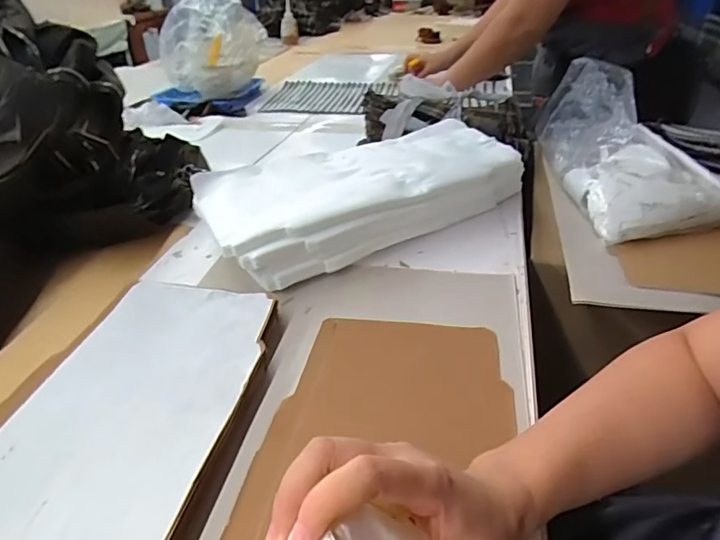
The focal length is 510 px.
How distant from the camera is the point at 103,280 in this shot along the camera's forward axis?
600 mm

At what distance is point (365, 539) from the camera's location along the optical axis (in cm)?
21.6

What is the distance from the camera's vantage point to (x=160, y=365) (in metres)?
0.444

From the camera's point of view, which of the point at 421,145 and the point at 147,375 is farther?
the point at 421,145

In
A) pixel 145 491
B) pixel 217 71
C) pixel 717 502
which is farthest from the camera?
pixel 217 71

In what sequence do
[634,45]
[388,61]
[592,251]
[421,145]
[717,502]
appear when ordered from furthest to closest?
[388,61] > [634,45] > [421,145] > [592,251] > [717,502]

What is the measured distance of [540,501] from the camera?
293mm

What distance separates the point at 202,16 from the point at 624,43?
0.920 m

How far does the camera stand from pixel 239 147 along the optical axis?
3.651 feet

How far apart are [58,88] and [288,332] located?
0.413m

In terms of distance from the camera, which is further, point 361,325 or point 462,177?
point 462,177

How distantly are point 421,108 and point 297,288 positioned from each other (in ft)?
1.625

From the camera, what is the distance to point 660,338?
400 millimetres

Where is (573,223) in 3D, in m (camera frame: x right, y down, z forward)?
(0.287, -0.063, 0.686)

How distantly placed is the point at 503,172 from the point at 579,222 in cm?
12.2

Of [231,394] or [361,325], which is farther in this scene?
[361,325]

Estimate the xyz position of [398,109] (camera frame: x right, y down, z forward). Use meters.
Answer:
(0.067, -0.283, 0.891)

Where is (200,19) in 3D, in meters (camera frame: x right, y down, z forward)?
(-0.368, -0.578, 1.153)

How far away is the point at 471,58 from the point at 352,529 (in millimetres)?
1015

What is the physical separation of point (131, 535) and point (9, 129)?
19.55 inches

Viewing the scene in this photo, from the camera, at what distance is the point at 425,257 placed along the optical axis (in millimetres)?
613

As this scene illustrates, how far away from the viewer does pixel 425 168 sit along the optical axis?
65.4cm

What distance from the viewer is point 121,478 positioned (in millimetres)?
356
